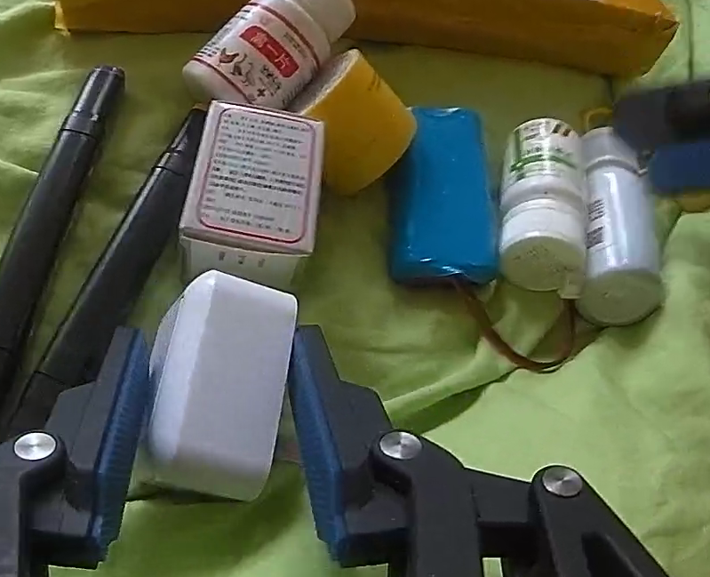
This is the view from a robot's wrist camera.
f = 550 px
- Give me the depth of pixel (51, 404). Round it.
- about 11cm
- Pixel (42, 124) — depth? Round it.
- about 16cm
- Guess how far pixel (522, 485) is from the lens. Round it.
- about 9cm
- From the viewpoint of this shot, is pixel (374, 125) under 10cm away?
- no
